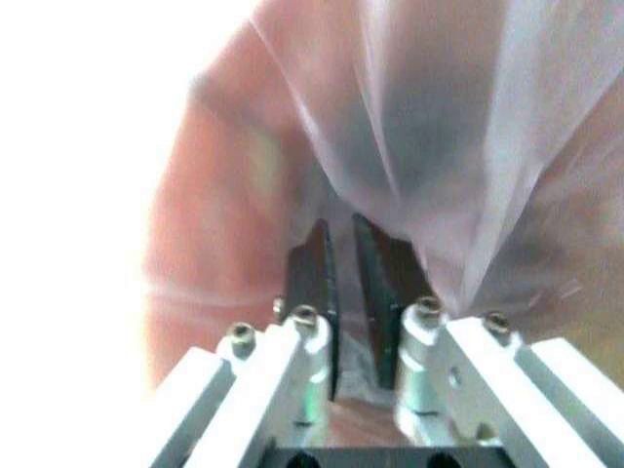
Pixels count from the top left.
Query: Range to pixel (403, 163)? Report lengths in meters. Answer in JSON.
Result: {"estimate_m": 0.158}
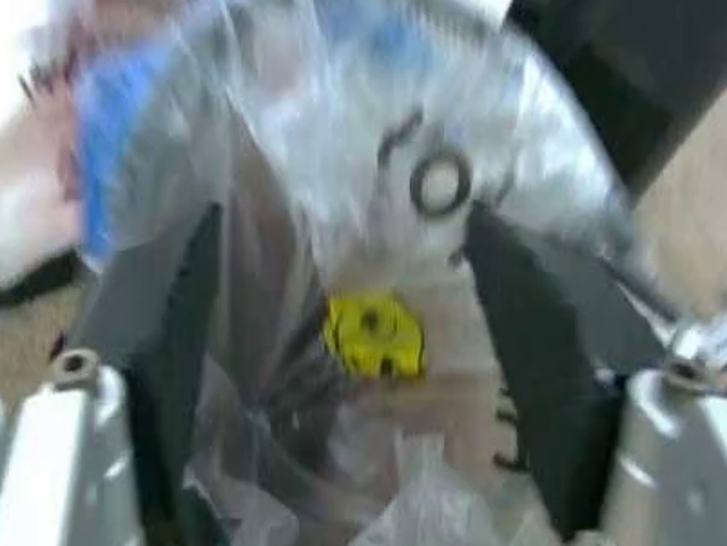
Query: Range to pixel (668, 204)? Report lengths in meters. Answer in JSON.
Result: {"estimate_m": 0.983}
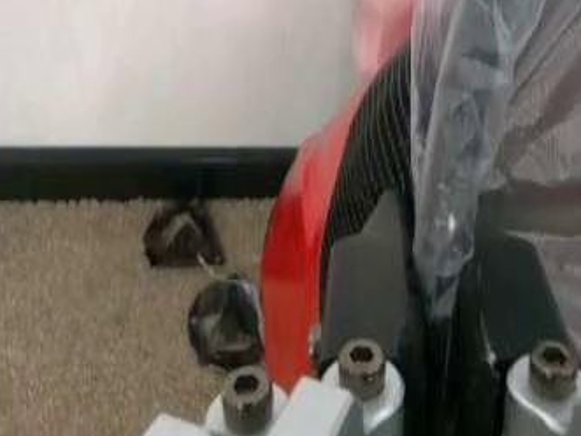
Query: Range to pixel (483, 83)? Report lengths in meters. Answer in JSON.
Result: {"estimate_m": 0.102}
